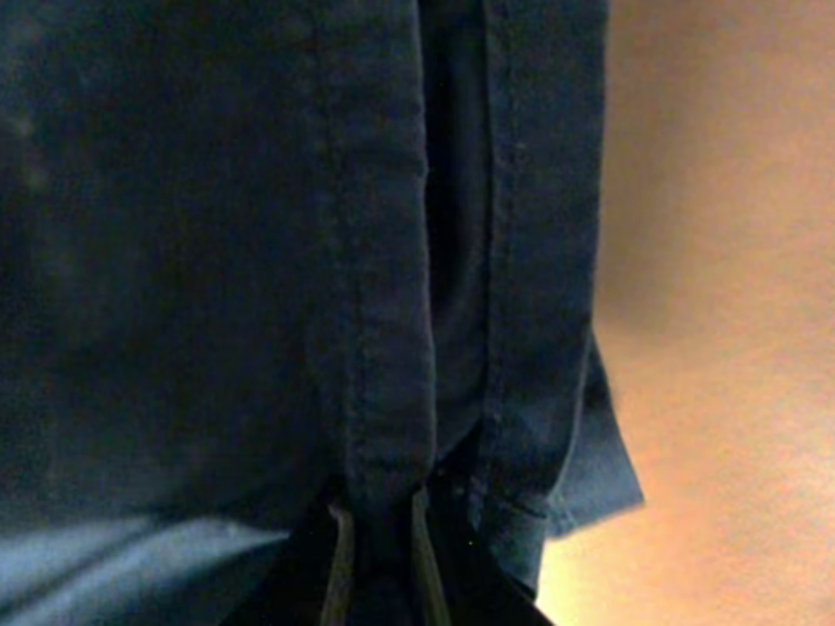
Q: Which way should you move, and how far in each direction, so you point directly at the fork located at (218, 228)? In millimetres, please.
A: not in frame
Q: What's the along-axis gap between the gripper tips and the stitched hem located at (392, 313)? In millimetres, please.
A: 8 mm
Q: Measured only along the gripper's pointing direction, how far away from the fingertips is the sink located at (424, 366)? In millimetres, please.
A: no sink visible
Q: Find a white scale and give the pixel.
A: not in view
